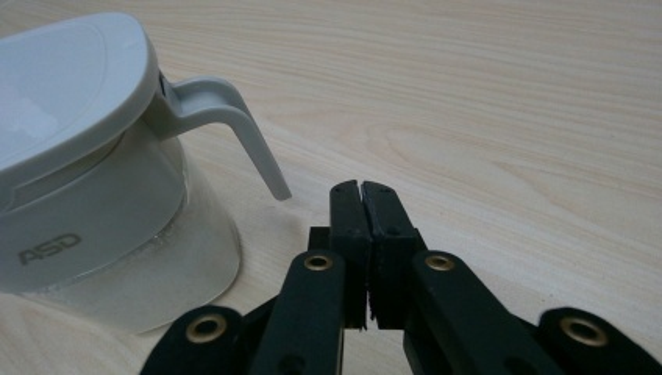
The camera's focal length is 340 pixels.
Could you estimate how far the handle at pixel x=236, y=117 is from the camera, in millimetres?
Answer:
126 millimetres
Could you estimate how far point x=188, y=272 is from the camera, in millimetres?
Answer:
144 millimetres
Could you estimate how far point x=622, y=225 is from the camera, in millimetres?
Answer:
170 millimetres
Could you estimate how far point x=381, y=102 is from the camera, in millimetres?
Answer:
246 millimetres
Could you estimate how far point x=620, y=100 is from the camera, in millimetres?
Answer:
218 millimetres
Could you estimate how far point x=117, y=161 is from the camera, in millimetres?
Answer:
97 millimetres
